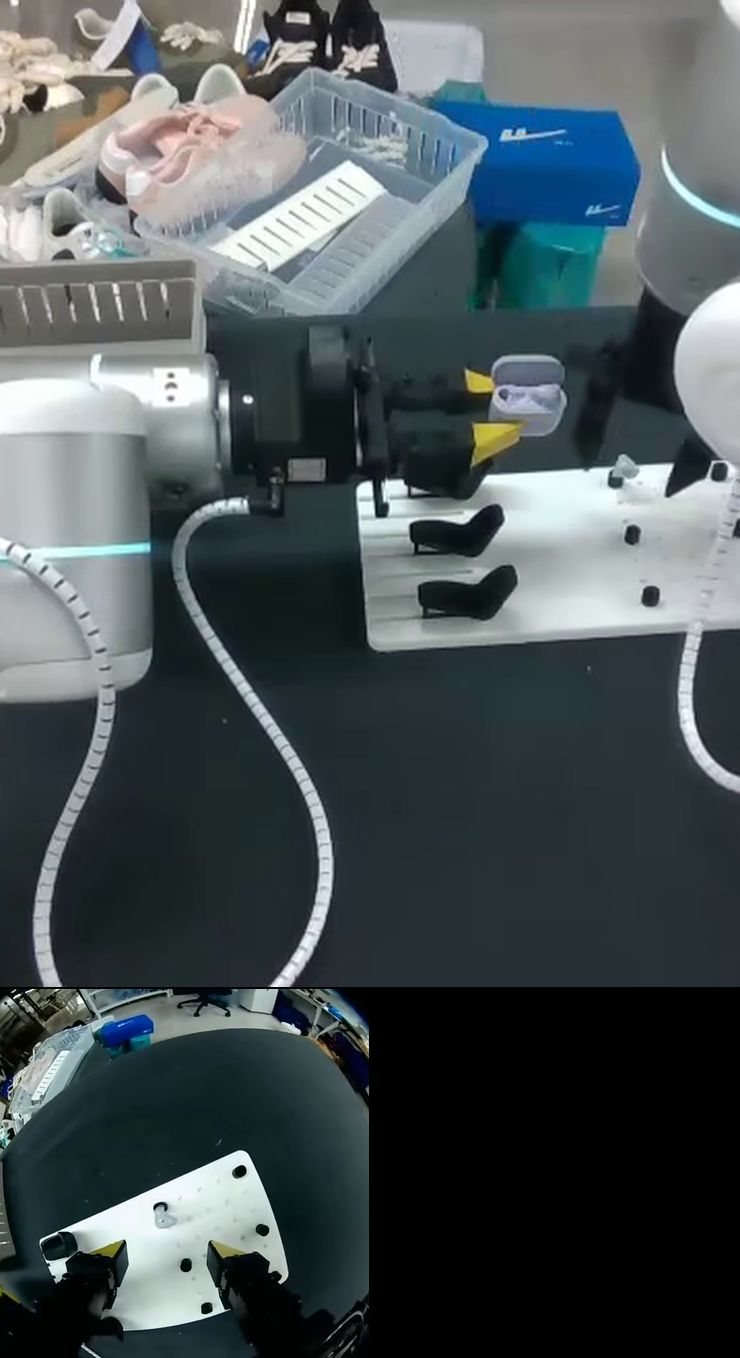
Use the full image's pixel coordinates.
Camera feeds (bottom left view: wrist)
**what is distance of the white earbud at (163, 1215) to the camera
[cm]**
11.9 centimeters.

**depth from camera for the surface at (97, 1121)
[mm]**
180 millimeters.

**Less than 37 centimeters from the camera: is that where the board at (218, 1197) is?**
Yes.

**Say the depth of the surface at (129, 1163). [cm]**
16.9 centimeters.

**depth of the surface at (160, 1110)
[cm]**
17.7 centimeters.

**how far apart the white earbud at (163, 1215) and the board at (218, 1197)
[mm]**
58 millimeters.

